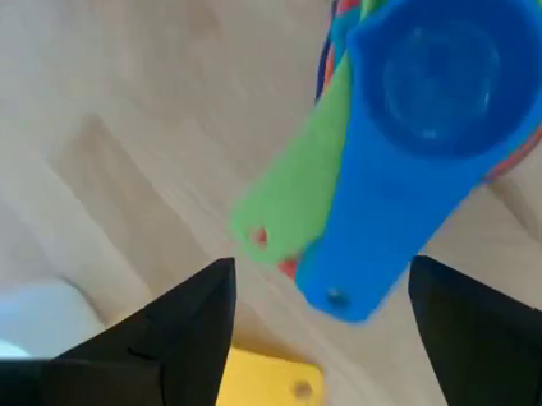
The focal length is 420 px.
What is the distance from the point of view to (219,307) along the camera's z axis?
0.087 metres

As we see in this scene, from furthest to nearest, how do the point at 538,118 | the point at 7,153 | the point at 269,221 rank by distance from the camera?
the point at 7,153 → the point at 269,221 → the point at 538,118

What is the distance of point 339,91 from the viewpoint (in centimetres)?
14.3

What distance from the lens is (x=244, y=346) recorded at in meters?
0.244

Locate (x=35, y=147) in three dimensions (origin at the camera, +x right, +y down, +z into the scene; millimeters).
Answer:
(-151, -36, 271)

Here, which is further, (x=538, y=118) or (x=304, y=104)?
(x=304, y=104)

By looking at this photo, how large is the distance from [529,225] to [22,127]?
0.300 meters

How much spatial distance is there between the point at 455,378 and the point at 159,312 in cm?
6.0

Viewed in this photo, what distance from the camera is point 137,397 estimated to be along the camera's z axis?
0.169 feet

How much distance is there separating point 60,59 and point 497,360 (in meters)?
0.276

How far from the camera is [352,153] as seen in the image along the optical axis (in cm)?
14.4

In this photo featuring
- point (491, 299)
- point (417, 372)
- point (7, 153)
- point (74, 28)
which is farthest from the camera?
point (7, 153)

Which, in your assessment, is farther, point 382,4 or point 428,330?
point 382,4

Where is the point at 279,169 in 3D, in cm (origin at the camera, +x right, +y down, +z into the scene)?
(0.3, -1.3, 16.0)

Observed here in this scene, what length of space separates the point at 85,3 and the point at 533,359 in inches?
10.89

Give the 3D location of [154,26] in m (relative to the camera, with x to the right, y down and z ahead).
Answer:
(-0.065, -0.099, 0.236)

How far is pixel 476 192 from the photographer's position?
195 mm

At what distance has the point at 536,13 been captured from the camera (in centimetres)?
12.1

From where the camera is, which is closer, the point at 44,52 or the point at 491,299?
the point at 491,299

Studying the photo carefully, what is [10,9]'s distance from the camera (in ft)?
0.860

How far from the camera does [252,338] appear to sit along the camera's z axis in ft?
0.795

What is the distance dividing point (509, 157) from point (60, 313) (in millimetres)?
256

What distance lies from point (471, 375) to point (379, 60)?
102mm
